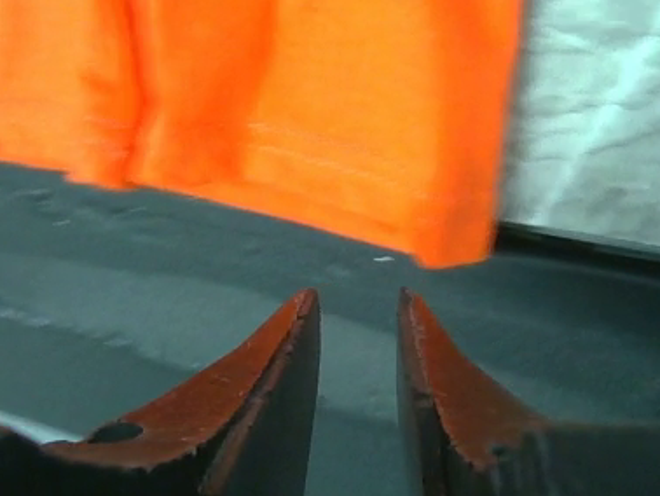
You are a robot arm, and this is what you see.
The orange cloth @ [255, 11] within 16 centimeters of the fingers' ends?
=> Yes
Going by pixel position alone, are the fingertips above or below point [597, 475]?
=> Above
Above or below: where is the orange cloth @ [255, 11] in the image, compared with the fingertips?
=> Above
